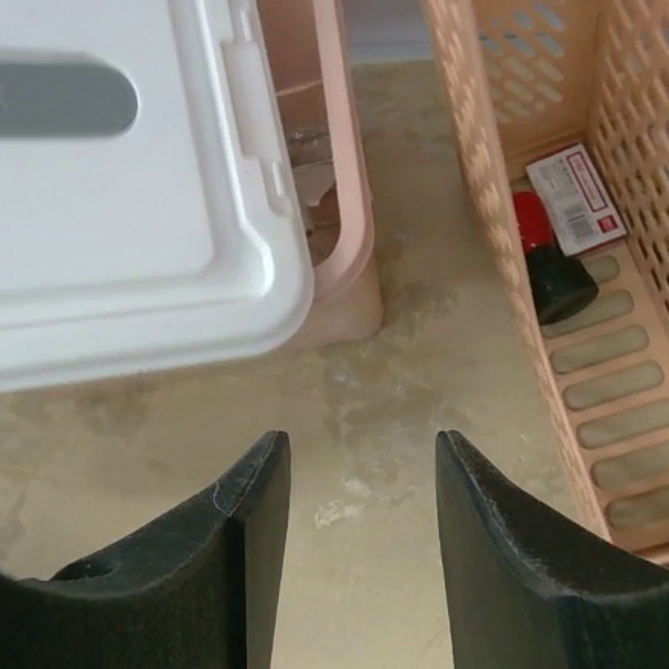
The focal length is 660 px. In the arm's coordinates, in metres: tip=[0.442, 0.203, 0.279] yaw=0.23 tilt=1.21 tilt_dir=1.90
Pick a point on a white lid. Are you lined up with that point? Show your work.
White lid: pixel (3, 206)
Going straight down, the gripper lands at: (479, 531)
Error right in the picture ≈ -0.155 m
Error up in the picture ≈ 0.109 m
Picture right, in the arm's axes = (cos(yaw), sin(yaw)) = (cos(0.23), sin(0.23)) = (0.974, 0.228)
Picture up, in the arm's axes = (-sin(yaw), cos(yaw)) = (-0.228, 0.974)
Move = error right * picture right + error up * picture up = -0.155 * (0.974, 0.228) + 0.109 * (-0.228, 0.974) = (-0.176, 0.071) m
Goal = tip + move = (0.442, 0.203) + (-0.176, 0.071) = (0.266, 0.274) m
Length of the move = sqrt((-0.176)^2 + 0.071^2) = 0.190 m
Lined up (within 0.02 m)? 0.190 >= 0.02, so no
